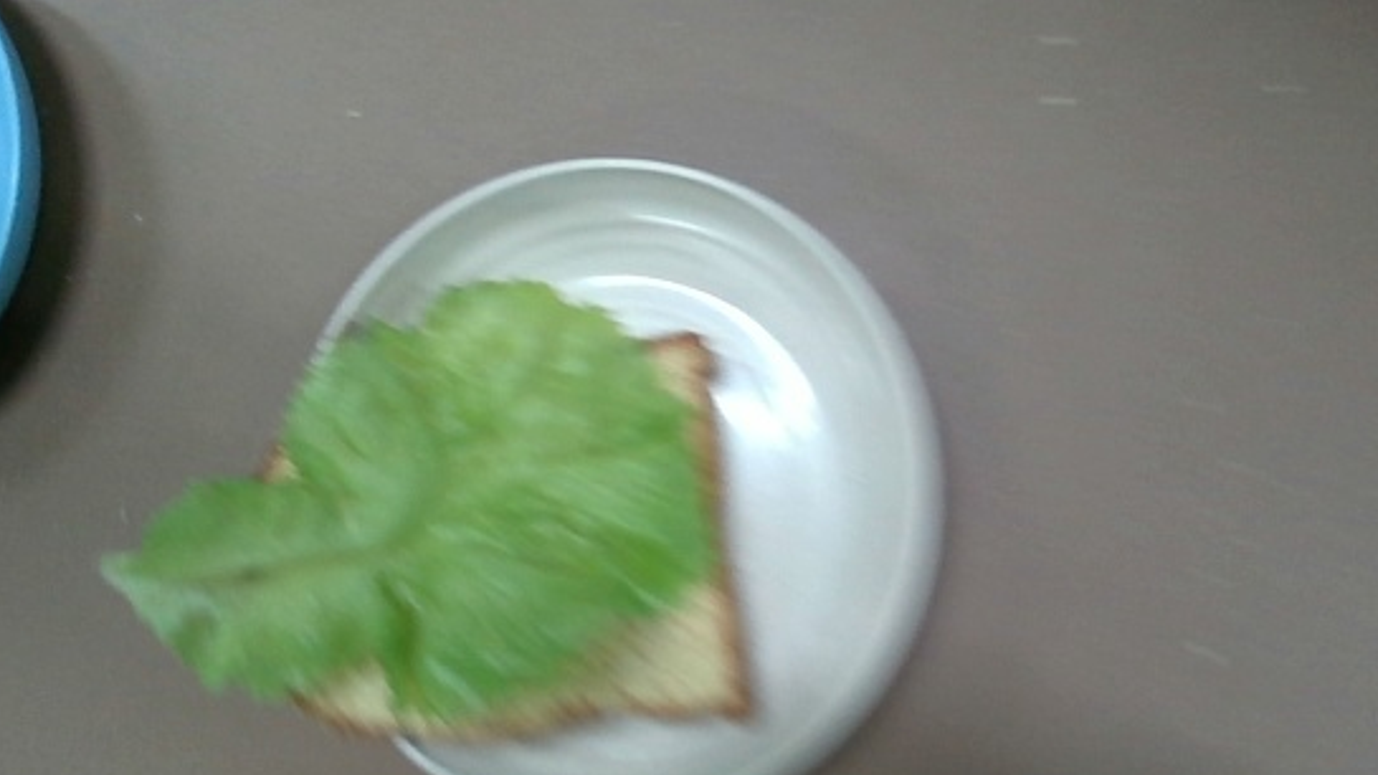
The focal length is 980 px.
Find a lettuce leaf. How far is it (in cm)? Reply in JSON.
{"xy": [487, 502], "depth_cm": 27.4}
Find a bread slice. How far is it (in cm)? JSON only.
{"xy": [675, 667], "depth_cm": 28.9}
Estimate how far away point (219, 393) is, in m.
0.341
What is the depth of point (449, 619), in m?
0.268
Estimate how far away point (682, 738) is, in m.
0.302
